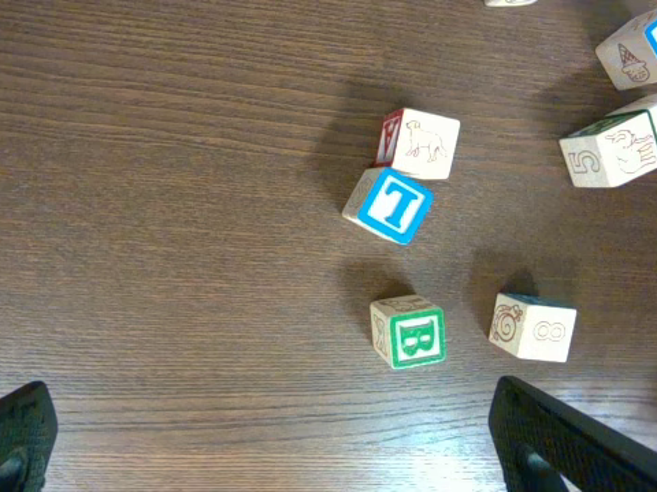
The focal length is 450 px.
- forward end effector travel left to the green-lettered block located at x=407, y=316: 12cm
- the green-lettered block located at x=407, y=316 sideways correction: right by 7cm
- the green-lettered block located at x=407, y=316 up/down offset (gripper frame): down by 6cm
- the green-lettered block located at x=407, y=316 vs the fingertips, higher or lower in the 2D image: higher
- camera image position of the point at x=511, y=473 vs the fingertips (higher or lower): lower
